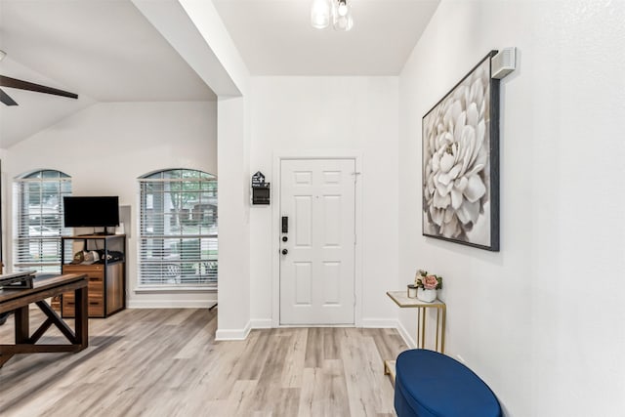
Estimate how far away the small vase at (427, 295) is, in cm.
224.2
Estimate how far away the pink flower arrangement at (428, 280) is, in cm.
224.2
